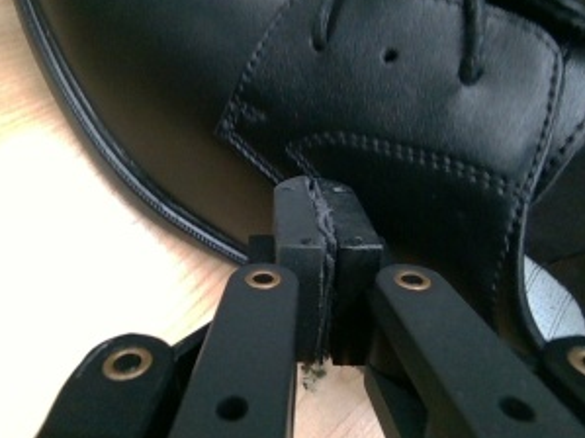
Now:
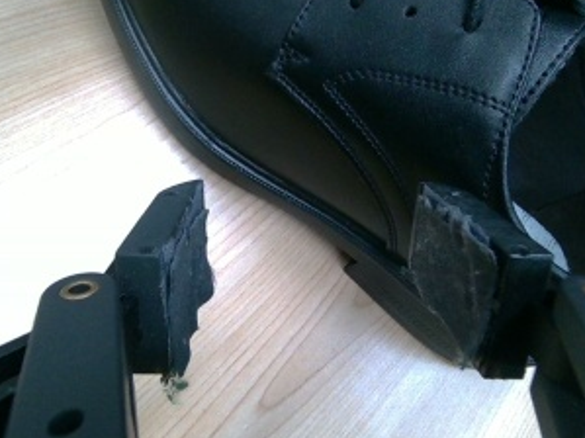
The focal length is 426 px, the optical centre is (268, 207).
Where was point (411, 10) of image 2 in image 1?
[391, 54]
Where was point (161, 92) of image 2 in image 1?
[100, 145]
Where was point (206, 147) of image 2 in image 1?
[156, 209]
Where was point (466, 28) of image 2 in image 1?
[463, 79]
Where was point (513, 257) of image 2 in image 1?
on the gripper
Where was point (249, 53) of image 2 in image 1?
[193, 106]
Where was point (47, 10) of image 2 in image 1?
out of view
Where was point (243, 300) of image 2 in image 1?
hidden
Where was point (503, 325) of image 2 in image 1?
on the gripper
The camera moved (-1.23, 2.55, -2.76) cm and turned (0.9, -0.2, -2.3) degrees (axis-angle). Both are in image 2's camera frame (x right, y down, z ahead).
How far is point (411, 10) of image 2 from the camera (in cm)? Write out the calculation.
Match in image 1: (391, 54)
Lens distortion: small
With the camera's turn undone = (391, 54) rotated by (-0.9, 0.2, 2.3) degrees = (398, 66)
Shift in y = 66 - 10 = 56 px
Pixels from centre = 66 - 207 = -141 px
Depth = (focal length · move down - pixels from centre · move ahead) / shift = (426 · 2.55 - (-141) · (-2.76)) / 56 = (1086.3 - 389.16) / 56 = 697.14 / 56 = 12.4 cm
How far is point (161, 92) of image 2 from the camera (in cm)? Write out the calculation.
Match in image 1: (100, 145)
Lens distortion: small
With the camera's turn undone = (100, 145) rotated by (-0.9, 0.2, 2.3) degrees = (105, 145)
Shift in x = 105 - 161 = -56 px
Pixels from centre = 105 - 268 = -163 px
Depth = (focal length · move right - pixels from centre · move ahead) / shift = (426 · (-1.23) - (-163) · (-2.76)) / (-56) = (-523.98 - 449.88) / (-56) = -973.86 / (-56) = 17.4 cm
